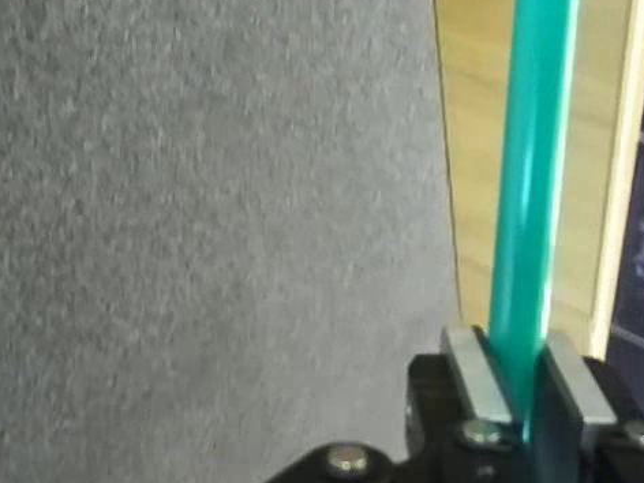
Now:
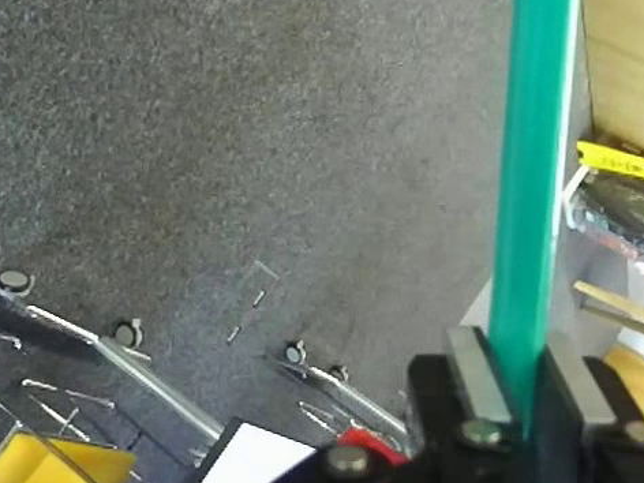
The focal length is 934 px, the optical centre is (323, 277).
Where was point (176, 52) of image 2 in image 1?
[92, 376]
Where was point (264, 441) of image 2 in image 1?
out of view
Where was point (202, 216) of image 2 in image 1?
out of view
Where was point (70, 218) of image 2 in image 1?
out of view
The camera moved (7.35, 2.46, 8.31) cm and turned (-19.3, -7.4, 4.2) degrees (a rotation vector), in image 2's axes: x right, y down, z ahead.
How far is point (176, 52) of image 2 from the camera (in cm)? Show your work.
Match in image 1: (92, 376)
Lens distortion: small
With the camera's turn undone = (92, 376) rotated by (19.3, 7.4, -4.2) degrees = (211, 71)
Shift in x = 211 - 176 = 35 px
Pixels from centre = 211 - 323 = -112 px
Depth = (focal length × move right - pixels from centre × move ahead) / shift = (934 × 7.35 - (-112) × 8.31) / 35 = (6864.9 - (-930.72)) / 35 = 7795.62 / 35 = 222.7 cm
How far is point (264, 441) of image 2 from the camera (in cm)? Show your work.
Match in image 1: out of view, so can't triangulate
Depth by eye ≈ 183.4 cm
